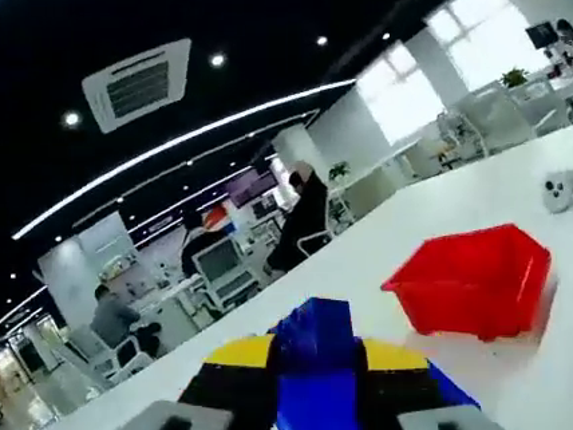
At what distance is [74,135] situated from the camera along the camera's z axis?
84.66 inches

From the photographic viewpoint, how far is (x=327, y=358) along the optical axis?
101 millimetres

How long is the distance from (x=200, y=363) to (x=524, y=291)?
620 mm

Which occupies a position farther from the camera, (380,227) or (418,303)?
(380,227)

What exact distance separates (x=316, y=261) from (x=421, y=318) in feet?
1.831

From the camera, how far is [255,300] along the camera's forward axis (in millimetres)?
813

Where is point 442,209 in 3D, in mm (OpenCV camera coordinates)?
(387, -11, 635)

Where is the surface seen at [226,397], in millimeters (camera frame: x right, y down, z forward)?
(-17, 51, 67)

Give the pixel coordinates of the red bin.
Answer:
[473,280]

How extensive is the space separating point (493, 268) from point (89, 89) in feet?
8.365

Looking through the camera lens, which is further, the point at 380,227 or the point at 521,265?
the point at 380,227

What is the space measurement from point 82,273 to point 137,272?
921 mm

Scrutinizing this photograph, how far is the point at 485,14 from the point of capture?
230.6cm

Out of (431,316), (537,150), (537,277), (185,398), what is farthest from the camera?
(537,150)

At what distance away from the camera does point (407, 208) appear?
2.718 feet

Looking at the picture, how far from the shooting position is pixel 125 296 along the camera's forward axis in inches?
121.37

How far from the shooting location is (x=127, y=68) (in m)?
1.774

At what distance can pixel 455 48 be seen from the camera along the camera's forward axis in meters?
2.926
